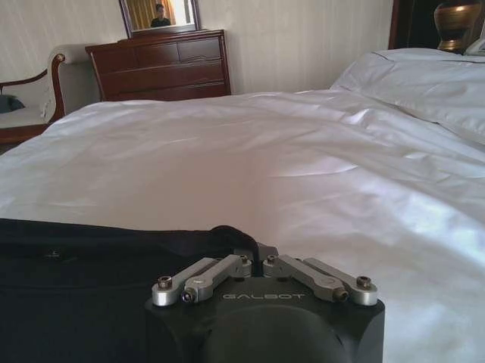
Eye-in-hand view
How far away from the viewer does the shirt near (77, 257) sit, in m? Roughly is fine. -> 0.28 m
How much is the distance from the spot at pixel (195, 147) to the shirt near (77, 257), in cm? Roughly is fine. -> 40 cm
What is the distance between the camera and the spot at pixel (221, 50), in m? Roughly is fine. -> 2.47 m
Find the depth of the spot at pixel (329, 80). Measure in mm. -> 3029 mm
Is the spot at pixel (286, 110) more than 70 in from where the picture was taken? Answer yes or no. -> no
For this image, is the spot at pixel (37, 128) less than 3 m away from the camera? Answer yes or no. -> yes
